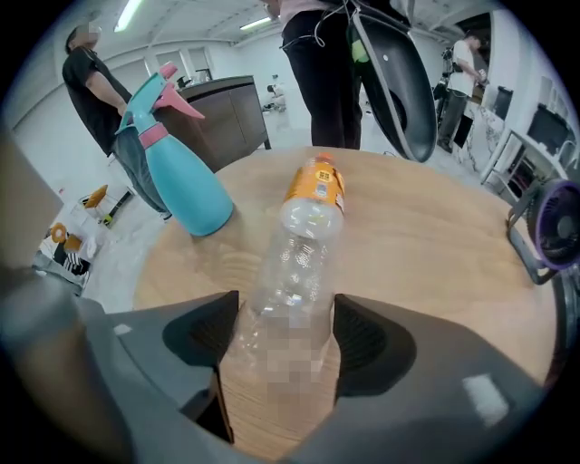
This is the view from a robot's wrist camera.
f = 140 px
Prompt: Work out how far the teal sprayer near (178, 178) is from the camera's viewpoint. Answer in a sentence.
Response: The depth is 12.7 cm.

Prompt: Which is the far one, pixel (405, 265) or pixel (250, 216)? Answer in a sentence.
Response: Pixel (250, 216) sits farther back.

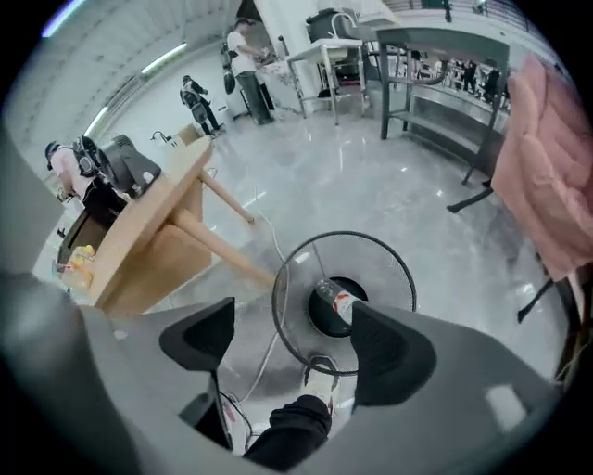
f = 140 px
Prompt: Work out how far pixel (372, 154) is from the camera's viewpoint. Answer in a sentence.
Response: The depth is 78.0 cm.

Prompt: Which is the far one, pixel (283, 180) or pixel (249, 173)? Answer in a sentence.
Response: Pixel (249, 173) sits farther back.

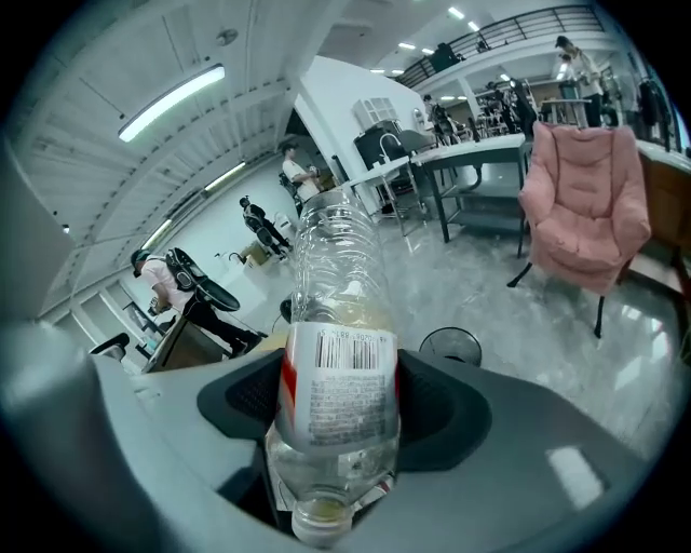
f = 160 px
Prompt: Work out how far pixel (288, 145) is from the camera's viewpoint. Answer in a sentence.
Response: The depth is 208.2 cm.

Prompt: Which is the far one, pixel (395, 151) or pixel (478, 266)? Answer in a sentence.
Response: Pixel (395, 151) sits farther back.

